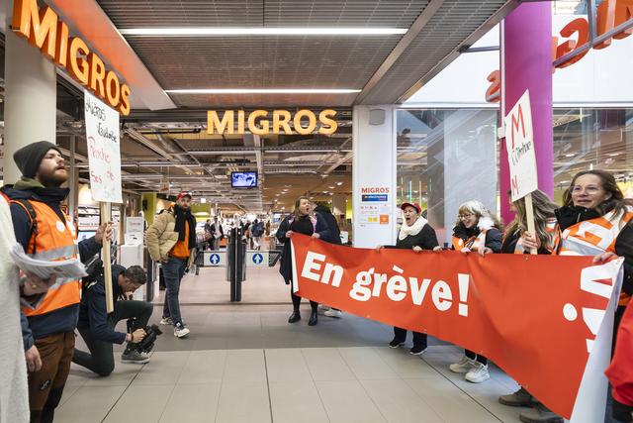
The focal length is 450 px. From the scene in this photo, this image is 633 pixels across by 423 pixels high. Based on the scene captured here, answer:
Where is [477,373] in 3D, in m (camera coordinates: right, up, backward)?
(1.38, -1.39, -3.83)

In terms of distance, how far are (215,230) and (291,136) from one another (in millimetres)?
8438

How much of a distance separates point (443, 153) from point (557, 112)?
2239 mm

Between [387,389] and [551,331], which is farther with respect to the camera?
[387,389]

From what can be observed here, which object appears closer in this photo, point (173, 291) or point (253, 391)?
point (253, 391)

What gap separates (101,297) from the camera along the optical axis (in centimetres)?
340

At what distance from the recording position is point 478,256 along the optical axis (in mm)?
3674

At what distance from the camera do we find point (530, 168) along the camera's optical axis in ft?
9.27

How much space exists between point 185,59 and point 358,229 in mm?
3825

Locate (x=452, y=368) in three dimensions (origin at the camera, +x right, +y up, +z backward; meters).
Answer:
(1.25, -1.44, -4.11)

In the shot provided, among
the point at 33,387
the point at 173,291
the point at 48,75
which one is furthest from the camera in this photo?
the point at 173,291

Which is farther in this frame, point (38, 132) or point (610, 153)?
point (610, 153)

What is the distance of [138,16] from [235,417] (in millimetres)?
3879

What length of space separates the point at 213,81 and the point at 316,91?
1.59 m

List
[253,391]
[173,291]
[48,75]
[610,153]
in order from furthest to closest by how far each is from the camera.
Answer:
[610,153], [173,291], [48,75], [253,391]

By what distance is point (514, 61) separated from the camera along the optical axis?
530cm

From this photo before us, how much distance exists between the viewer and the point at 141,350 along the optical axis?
166 inches

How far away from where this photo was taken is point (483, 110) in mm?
8086

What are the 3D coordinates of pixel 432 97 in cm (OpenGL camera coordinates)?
(205, 201, -789)

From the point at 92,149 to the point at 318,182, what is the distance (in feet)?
59.3

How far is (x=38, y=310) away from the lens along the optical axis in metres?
2.09

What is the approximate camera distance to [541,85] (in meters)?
5.20

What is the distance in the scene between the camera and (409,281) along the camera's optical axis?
455 cm
